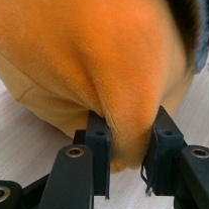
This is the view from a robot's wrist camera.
Input: What's the range from the camera to the orange cloth @ (104, 68)?
Output: 7.4 cm
Input: What's the camera depth reading for the spot at (112, 157)?
Output: 9.1 cm
Input: Check which of the spot at (79, 114) and the spot at (84, 157) is farther from the camera.
Output: The spot at (79, 114)
Input: In this image, is the spot at (1, 24) over 4 cm away from the camera?
Output: Yes
Input: how far away is the spot at (34, 75) from the camera in this shot
Output: 8.4 cm
Input: The spot at (187, 120) — depth?
Output: 20.6 cm
